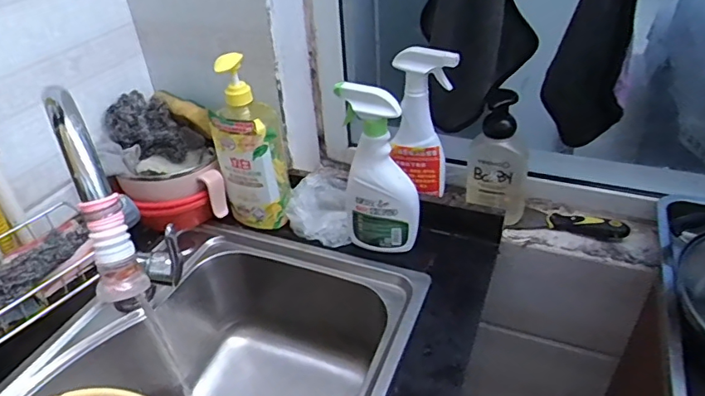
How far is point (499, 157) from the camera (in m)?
0.709
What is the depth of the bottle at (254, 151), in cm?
74.3
